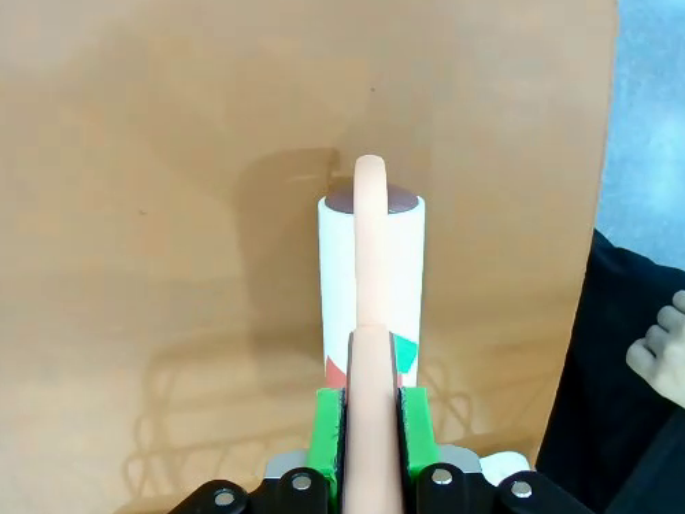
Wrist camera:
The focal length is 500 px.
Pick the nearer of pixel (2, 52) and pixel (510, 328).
Pixel (2, 52).
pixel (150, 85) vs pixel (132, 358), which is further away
Pixel (132, 358).
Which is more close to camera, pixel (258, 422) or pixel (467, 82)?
Pixel (467, 82).
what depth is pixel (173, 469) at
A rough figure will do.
27 centimeters.
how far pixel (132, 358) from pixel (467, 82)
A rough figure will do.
22 centimeters.
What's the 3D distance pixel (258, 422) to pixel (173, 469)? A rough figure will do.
6 centimeters.
